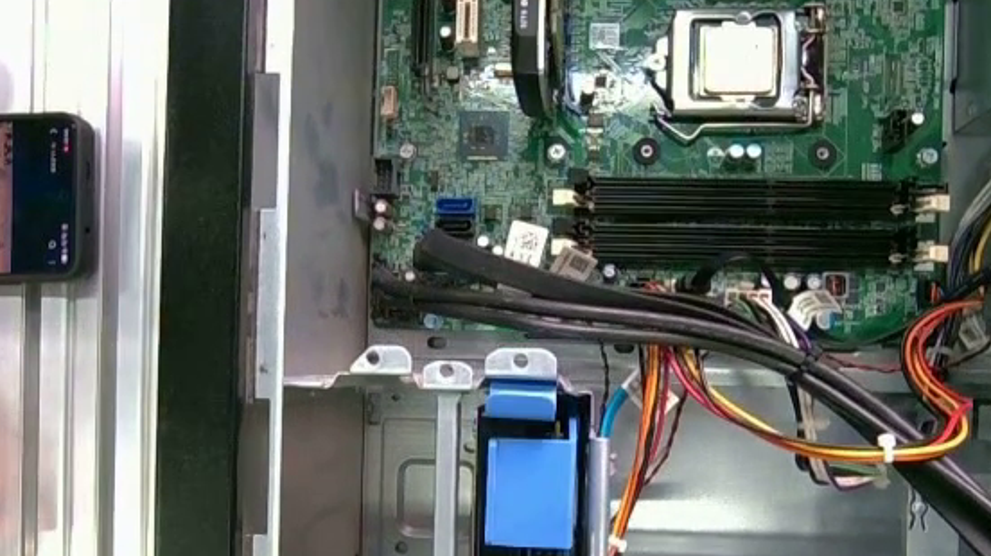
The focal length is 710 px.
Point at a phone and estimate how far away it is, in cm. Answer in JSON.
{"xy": [17, 173], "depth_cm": 33.5}
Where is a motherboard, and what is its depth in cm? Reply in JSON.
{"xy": [702, 110], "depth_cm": 30.4}
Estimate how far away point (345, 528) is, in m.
0.301
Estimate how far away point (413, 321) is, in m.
0.315
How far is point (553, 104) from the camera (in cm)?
29.9
